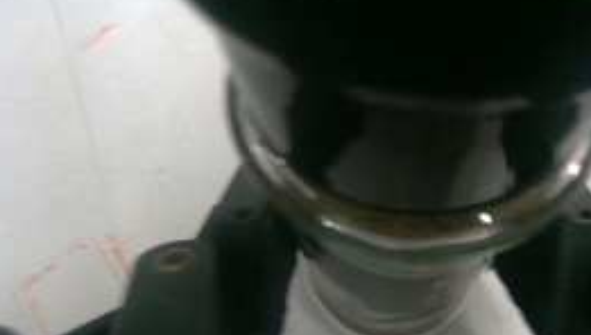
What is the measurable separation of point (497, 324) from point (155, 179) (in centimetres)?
9.8

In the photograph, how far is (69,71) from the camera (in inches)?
6.49

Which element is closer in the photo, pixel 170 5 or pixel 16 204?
pixel 16 204

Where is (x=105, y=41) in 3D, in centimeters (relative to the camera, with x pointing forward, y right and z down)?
(16.9, -6.3, -4.2)

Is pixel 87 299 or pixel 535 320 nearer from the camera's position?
pixel 535 320

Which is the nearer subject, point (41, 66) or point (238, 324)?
point (238, 324)

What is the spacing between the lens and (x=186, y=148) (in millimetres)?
147

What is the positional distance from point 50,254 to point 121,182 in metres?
0.03

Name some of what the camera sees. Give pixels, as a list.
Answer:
- bottle [401, 157]

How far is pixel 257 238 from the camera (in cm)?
7.5

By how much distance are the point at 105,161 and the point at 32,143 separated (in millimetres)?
24

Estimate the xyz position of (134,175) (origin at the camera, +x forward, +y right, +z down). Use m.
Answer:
(0.145, -0.045, 0.002)

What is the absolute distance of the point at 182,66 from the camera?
161 millimetres

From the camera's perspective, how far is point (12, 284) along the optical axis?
0.14 m

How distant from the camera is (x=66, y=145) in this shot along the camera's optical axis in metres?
0.15

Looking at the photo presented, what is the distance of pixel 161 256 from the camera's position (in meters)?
0.07

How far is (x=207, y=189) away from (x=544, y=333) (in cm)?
9.3

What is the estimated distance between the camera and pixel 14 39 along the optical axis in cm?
17.4
